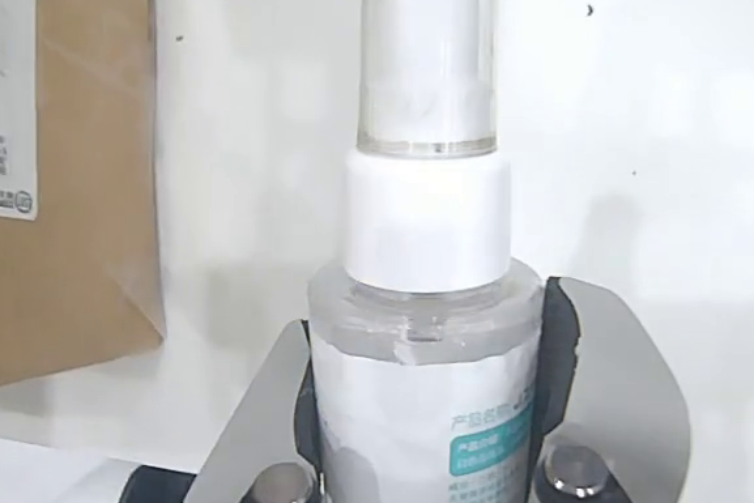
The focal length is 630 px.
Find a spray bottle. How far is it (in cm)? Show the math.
Position in the image: (427, 315)
Edges: (311, 331), (539, 331)
Size in pixels = 539 - 311 = 228 px
True size ~ 3.6 cm
Depth = focal length * true size / size in pixels = 630 * 3.6 / 228 = 9.9 cm
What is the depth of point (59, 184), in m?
0.22
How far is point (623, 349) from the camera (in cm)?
10.0
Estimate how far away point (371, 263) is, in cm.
9.4
